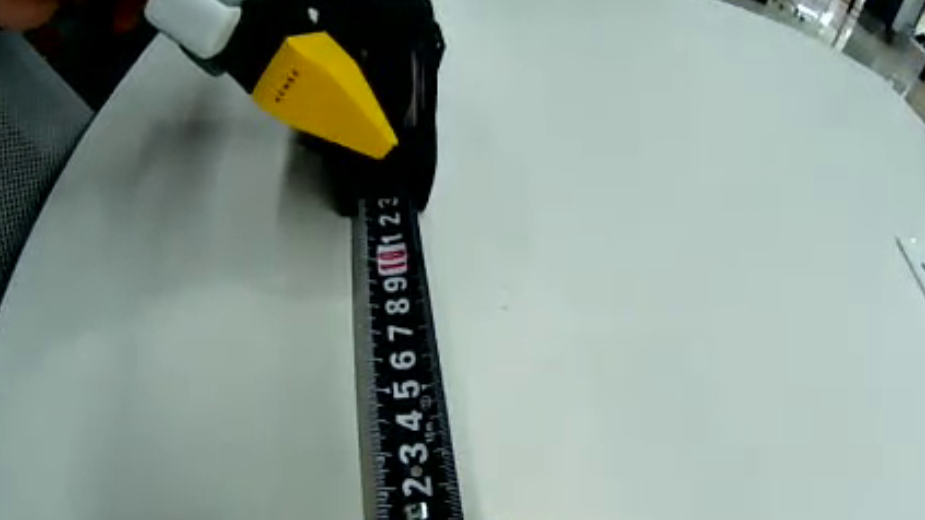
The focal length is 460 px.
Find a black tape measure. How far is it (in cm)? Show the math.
Location: (405, 429)
Edge pixels: (364, 386), (440, 375)
Size in pixels = sqrt((440 - 364)**2 + (386 - 375)**2) = 77 px
True size ~ 2.3 cm
Distance from the camera = focal length * true size / size in pixels = 460 * 2.3 / 77 = 13.7 cm
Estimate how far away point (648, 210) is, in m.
0.194
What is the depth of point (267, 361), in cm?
15.6
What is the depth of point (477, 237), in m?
0.184
